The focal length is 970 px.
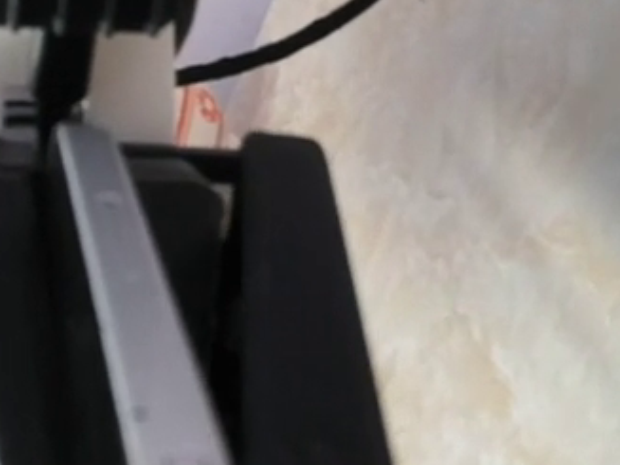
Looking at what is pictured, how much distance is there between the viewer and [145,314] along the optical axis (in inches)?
3.54

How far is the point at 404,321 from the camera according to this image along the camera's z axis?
35.1 centimetres

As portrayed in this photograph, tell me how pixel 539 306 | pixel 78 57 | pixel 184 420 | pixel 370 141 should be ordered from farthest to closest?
pixel 370 141, pixel 539 306, pixel 78 57, pixel 184 420

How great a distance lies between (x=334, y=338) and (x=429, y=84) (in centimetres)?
30.7

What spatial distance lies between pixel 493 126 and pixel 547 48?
0.034 meters

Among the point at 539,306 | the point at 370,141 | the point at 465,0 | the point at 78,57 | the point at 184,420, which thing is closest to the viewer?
the point at 184,420

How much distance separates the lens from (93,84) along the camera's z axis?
170 mm

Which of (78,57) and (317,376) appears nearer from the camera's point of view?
(317,376)

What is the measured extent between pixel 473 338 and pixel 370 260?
9.6 cm

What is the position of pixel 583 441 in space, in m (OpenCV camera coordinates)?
(0.070, 0.053, 0.242)

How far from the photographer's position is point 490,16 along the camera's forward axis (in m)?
0.356

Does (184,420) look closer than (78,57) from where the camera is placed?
Yes

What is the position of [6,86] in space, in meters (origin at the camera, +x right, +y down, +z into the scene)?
(-0.057, -0.027, 0.174)

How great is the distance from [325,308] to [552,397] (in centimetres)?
17.5

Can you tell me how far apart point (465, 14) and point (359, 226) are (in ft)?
0.328

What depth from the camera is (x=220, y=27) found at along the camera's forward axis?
0.718 meters

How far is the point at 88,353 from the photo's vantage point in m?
0.113

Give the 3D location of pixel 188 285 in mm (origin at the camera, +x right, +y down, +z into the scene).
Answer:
(-17, 7, 134)

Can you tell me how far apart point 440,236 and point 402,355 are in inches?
1.76

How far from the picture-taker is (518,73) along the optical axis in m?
0.326

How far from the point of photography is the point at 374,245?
0.395 metres

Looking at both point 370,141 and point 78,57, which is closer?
point 78,57

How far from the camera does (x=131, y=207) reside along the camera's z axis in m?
0.109
